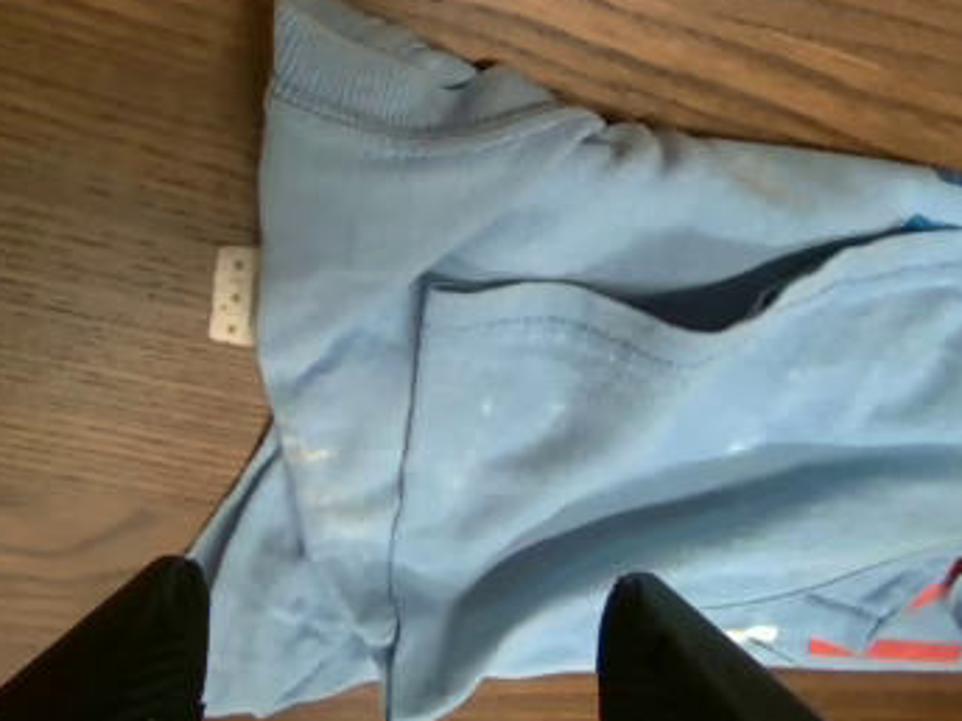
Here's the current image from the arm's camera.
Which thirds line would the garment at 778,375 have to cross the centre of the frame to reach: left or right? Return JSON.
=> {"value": "left"}
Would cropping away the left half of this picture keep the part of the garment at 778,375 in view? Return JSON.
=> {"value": "yes"}
